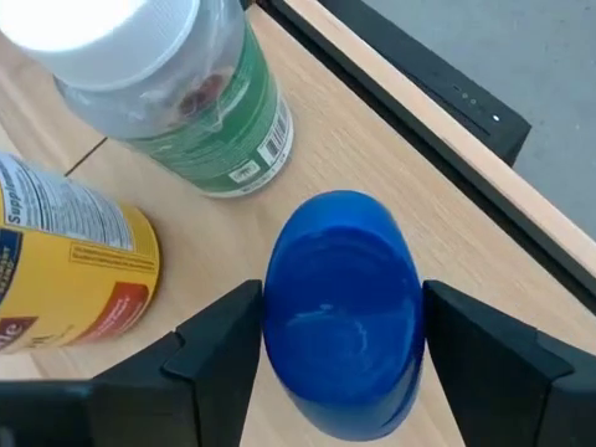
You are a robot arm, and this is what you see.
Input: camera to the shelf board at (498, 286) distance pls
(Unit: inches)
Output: about 7 inches
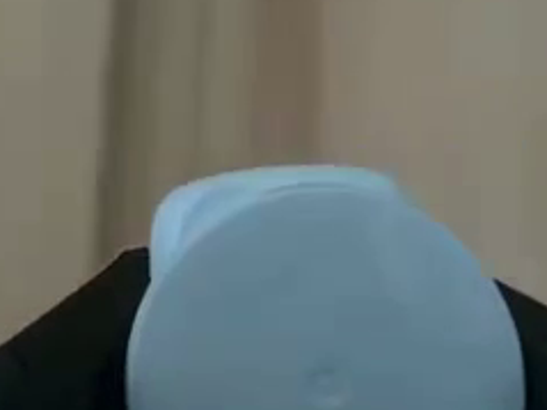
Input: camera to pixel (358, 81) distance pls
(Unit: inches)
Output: about 12 inches
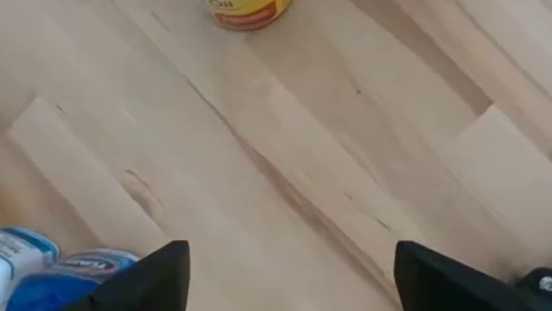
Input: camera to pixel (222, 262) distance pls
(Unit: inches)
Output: about 12 inches
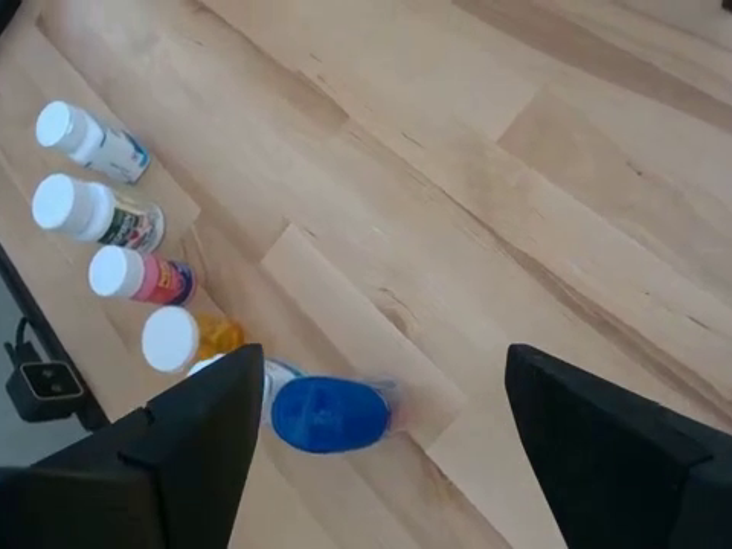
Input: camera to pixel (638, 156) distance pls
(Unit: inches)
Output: about 12 inches
